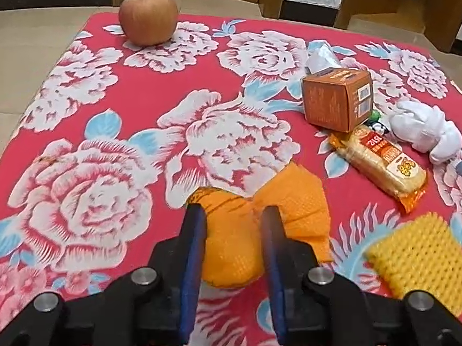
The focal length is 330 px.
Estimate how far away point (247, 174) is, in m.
0.249
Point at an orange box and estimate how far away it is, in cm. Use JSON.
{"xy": [337, 96], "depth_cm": 26.7}
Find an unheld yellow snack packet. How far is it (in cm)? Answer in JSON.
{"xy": [381, 160], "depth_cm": 25.0}
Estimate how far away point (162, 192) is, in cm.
22.6
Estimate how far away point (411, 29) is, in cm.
222.9
